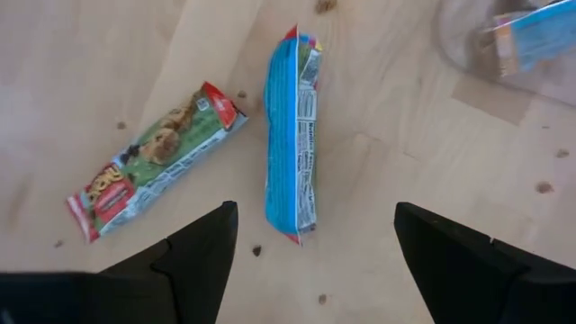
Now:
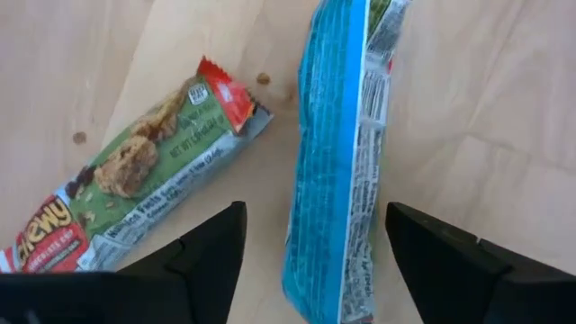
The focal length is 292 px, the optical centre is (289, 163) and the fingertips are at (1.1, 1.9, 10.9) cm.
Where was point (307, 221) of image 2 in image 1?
[275, 175]
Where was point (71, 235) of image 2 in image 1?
[123, 186]
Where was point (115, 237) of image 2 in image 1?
[150, 188]
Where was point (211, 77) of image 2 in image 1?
[211, 94]
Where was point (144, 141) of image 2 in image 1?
[171, 131]
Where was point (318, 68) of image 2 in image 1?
[273, 93]
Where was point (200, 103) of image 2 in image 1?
[204, 110]
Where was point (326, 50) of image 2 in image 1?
[277, 83]
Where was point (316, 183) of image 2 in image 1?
[277, 154]
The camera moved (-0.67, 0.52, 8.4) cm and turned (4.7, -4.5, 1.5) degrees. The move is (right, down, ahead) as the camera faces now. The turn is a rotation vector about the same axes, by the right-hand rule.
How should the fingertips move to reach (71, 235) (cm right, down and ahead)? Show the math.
Match in image 1: (123, 186)
Lens distortion: small
With the camera's turn undone = (123, 186) rotated by (-4.7, 4.5, -1.5) degrees = (152, 213)
Shift in x = 152 − 71 = 81 px
Pixels from centre = 152 − 289 = -137 px
Depth = (focal length × move right − pixels from centre × move ahead) / shift = (292 × (-0.67) − (-137) × 8.4) / 81 = (-195.64 − (-1150.8)) / 81 = 955.16 / 81 = 11.8 cm
Right of the camera = (x − centre x) × depth / focal length = (71 − 289) × 11.8 / 292 = -8.8 cm
Down from the camera = (y − centre y) × depth / focal length = (235 − 163) × 11.8 / 292 = 2.9 cm
From the fingertips = (right, down, depth) − fingertips = (-8.8, 2.9, 11.8) − (1.1, 1.9, 10.9) = (-9.9, 1.0, 0.9) cm
Between the fingers? no
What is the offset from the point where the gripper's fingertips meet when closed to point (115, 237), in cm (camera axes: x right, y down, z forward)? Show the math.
Match in image 1: (150, 188)
Lens distortion: small
With the camera's turn undone = (150, 188) rotated by (-4.7, 4.5, -1.5) degrees = (177, 214)
Shift in x = 177 − 115 = 62 px
Pixels from centre = 177 − 289 = -112 px
Depth = (focal length × move right − pixels from centre × move ahead) / shift = (292 × (-0.67) − (-112) × 8.4) / 62 = (-195.64 − (-940.8)) / 62 = 745.16 / 62 = 12.0 cm
Right of the camera = (x − centre x) × depth / focal length = (115 − 289) × 12.0 / 292 = -7.2 cm
Down from the camera = (y − centre y) × depth / focal length = (237 − 163) × 12.0 / 292 = 3.0 cm
From the fingertips = (right, down, depth) − fingertips = (-7.2, 3.0, 12.0) − (1.1, 1.9, 10.9) = (-8.3, 1.1, 1.1) cm
Between the fingers? no
